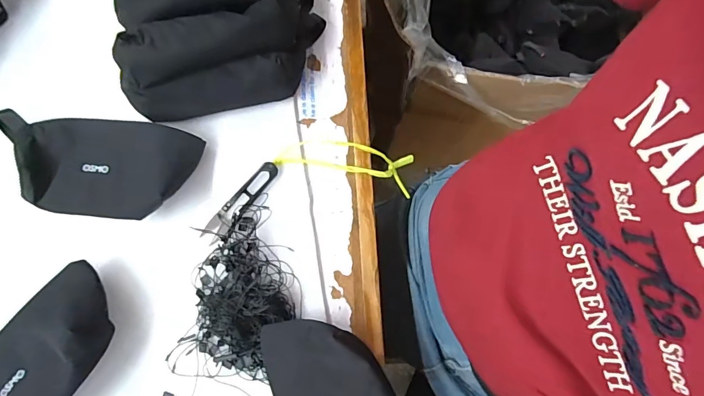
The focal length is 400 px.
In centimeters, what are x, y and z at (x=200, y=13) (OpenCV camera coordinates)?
(-14.5, -17.7, 38.2)

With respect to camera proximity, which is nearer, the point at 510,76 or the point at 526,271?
the point at 526,271

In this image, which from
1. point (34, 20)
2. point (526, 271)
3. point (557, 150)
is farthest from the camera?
point (34, 20)

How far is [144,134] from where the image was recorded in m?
0.401

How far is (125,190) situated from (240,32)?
189 mm

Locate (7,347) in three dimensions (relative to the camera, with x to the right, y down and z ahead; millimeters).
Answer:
(-310, 135, 353)

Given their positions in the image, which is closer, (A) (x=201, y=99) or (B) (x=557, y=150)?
(B) (x=557, y=150)

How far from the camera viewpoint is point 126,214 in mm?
385

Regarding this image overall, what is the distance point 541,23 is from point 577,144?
774 mm

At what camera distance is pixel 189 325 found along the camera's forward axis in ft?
1.276

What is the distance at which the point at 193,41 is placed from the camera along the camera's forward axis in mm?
372

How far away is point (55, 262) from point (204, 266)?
6.21 inches

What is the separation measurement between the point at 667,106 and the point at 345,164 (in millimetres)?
282

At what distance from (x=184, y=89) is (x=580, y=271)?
376 mm

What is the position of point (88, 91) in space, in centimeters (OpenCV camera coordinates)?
(-29.9, -12.1, 44.9)

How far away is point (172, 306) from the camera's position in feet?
1.304

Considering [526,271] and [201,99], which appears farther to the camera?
[201,99]

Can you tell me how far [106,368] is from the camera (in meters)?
0.386

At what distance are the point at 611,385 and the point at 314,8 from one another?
0.452 metres

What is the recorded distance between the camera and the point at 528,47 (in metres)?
0.836

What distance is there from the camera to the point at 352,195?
425mm

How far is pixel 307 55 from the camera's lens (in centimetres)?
45.7

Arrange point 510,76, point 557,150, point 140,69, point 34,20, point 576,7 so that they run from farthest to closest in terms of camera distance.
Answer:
point 576,7
point 510,76
point 34,20
point 140,69
point 557,150
